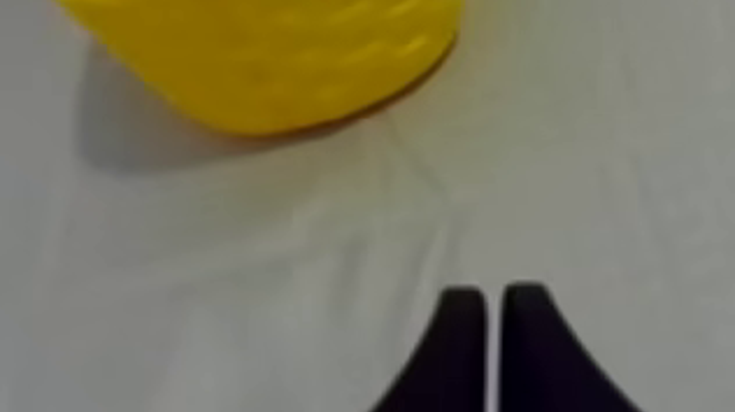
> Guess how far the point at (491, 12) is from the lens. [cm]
about 45.4 centimetres
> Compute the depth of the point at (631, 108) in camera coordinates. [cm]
about 38.2 centimetres
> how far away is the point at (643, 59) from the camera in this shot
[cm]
about 39.8 centimetres
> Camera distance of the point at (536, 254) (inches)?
about 13.9 inches
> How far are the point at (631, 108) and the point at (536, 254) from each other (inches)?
about 3.3 inches
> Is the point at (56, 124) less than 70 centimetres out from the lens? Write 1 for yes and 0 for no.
1
